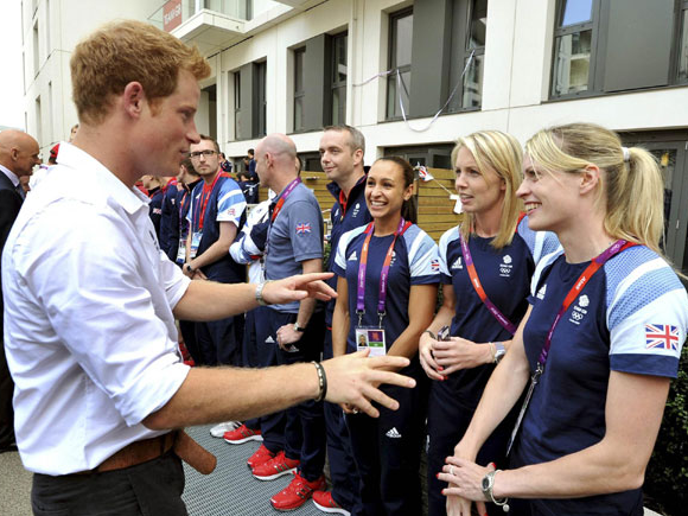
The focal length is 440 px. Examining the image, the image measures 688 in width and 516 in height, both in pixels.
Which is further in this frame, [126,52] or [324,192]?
[324,192]

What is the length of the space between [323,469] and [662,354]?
8.18 feet

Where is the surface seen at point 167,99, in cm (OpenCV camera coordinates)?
(-50, -45, 127)

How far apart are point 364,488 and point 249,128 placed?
12.9 metres

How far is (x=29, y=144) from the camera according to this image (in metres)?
3.77

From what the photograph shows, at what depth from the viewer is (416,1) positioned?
336 inches

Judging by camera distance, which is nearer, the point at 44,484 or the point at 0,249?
the point at 44,484

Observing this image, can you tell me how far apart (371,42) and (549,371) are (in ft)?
31.5

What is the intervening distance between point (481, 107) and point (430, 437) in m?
6.91

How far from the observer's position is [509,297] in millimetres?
1969

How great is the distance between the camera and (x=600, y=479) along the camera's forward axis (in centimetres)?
124

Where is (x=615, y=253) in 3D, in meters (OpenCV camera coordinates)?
(0.82, -0.01, 1.34)

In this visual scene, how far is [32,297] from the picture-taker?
108 centimetres

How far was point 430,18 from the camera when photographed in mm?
8331

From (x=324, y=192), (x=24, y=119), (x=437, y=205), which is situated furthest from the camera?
(x=24, y=119)

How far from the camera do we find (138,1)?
18.1 m

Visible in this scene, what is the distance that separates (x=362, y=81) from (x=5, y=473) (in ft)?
29.7

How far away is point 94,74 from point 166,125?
8.4 inches

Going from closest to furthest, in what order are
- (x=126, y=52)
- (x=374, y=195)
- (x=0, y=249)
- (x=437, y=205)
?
(x=126, y=52), (x=374, y=195), (x=0, y=249), (x=437, y=205)

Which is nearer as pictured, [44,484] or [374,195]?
[44,484]

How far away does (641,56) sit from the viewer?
234 inches

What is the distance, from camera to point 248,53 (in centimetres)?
1336

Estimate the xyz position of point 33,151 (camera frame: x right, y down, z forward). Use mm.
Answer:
(-2647, -912, 3812)
